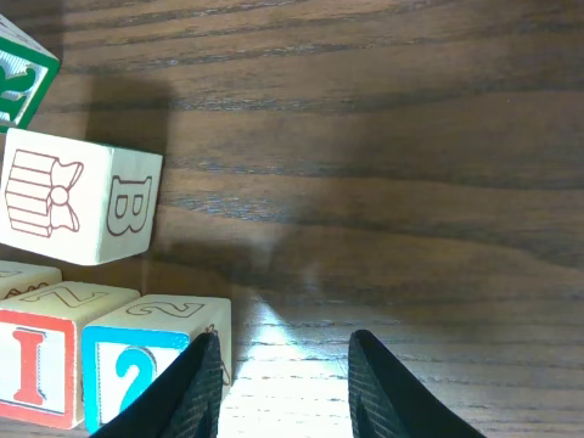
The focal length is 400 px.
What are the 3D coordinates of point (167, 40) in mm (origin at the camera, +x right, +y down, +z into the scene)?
(-38, -54, 117)

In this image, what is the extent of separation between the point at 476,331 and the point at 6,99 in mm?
150

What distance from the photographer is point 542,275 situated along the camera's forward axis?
0.103 metres

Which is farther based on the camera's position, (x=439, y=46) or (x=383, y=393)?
(x=439, y=46)

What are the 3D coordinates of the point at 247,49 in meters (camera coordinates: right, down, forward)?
(-0.013, -0.049, 0.113)

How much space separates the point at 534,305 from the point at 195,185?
9.9 centimetres

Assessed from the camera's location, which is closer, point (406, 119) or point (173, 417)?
point (173, 417)

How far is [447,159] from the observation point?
10.5 cm

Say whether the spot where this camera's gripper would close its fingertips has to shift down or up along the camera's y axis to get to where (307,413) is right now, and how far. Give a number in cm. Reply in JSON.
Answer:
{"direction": "down", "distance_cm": 2.3}

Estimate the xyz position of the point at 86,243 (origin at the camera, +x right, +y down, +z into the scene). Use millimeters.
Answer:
(-49, 6, 93)

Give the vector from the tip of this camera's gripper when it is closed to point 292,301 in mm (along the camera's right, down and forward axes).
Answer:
(3, -10, 21)

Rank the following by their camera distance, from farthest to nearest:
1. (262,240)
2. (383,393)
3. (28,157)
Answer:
(262,240)
(28,157)
(383,393)

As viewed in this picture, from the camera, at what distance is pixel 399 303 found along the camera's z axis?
0.110 metres

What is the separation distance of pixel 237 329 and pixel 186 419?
0.157ft

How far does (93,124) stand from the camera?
0.123 m

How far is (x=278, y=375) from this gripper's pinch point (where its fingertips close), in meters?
0.026

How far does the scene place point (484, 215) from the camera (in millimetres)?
104

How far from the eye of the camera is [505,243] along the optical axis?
0.341 ft

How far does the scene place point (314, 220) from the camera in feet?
0.369

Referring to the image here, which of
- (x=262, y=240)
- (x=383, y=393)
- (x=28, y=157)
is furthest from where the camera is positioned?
(x=262, y=240)

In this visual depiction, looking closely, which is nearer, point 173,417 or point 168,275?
point 173,417

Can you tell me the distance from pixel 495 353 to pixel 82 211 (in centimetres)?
11.2

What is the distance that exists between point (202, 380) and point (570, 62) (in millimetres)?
114

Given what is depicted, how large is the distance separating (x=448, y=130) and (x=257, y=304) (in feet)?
0.236

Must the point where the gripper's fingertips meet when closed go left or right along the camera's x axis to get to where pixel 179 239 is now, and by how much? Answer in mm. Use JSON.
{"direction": "left", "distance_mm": 31}

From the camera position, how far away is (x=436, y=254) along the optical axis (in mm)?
107

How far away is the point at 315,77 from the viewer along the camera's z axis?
0.360 ft
